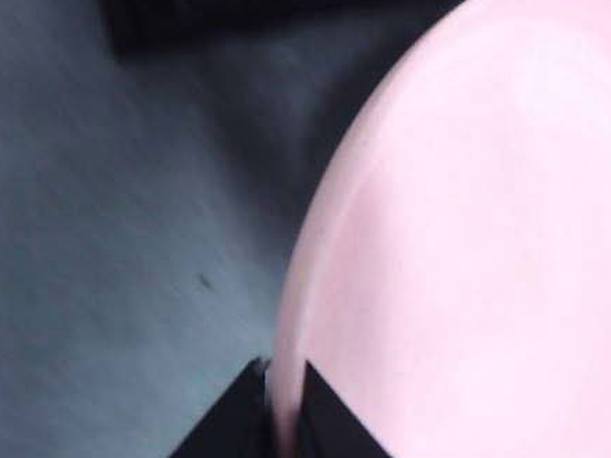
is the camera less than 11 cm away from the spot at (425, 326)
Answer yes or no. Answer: No.
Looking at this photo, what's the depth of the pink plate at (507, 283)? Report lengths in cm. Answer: 19.2 cm.
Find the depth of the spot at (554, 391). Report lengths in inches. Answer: 8.0 in.
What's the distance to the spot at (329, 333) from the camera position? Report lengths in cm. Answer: 14.6 cm.
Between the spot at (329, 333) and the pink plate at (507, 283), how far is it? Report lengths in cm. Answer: 7.2 cm.
